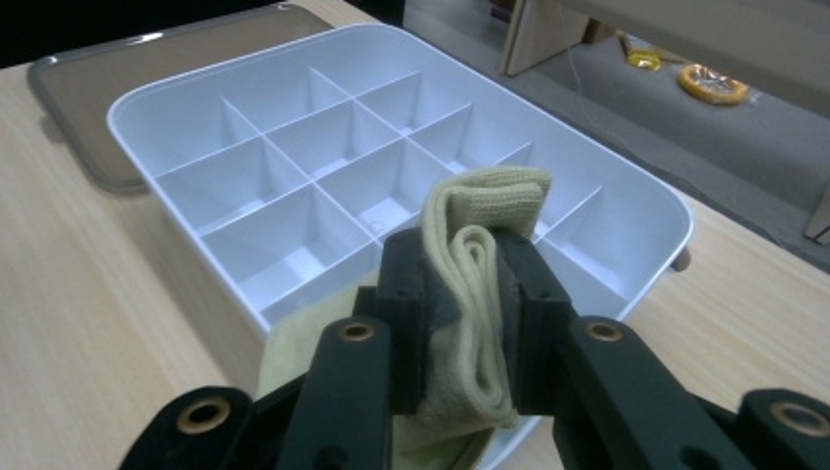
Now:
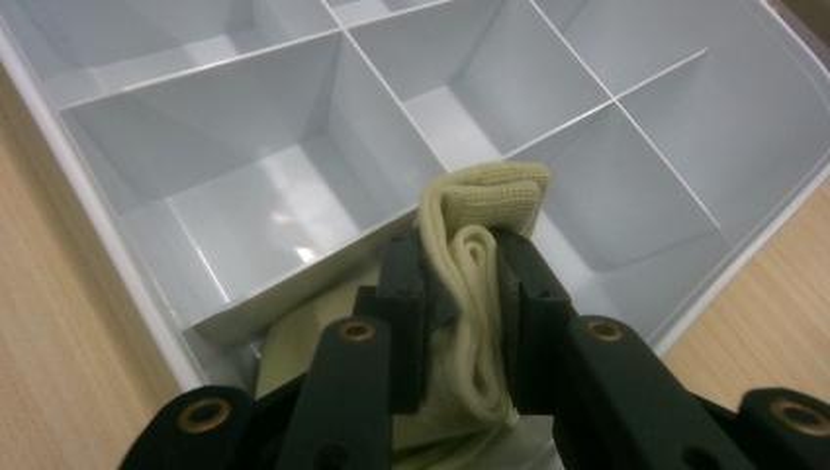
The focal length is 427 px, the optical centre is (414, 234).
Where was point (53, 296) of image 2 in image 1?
hidden
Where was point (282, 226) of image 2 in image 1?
hidden
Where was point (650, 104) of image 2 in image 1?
[583, 225]
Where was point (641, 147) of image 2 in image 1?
[565, 262]
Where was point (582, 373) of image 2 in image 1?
on the gripper
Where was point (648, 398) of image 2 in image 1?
on the gripper
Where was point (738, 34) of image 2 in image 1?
[615, 177]
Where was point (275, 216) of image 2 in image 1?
hidden
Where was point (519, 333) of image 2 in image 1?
on the gripper
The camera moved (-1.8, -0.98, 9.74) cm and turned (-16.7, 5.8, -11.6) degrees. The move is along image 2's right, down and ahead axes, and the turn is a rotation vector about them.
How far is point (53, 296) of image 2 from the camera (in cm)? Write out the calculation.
Match in image 1: hidden, so can't triangulate
Estimated depth ≈ 13.3 cm
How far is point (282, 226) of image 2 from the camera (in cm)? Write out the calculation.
Match in image 1: hidden, so can't triangulate
Estimated depth ≈ 15.9 cm
